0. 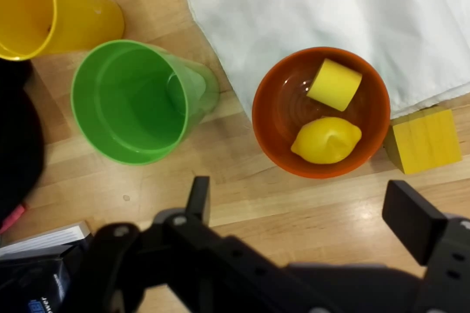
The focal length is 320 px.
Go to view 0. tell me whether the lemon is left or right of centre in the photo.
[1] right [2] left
1
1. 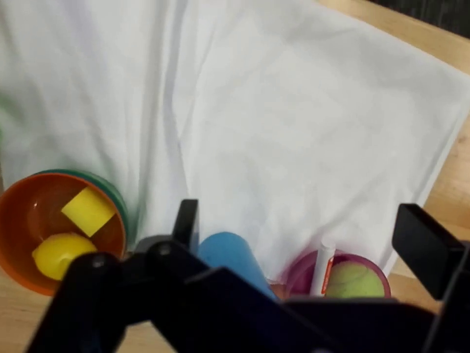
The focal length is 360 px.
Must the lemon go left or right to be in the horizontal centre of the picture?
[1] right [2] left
1
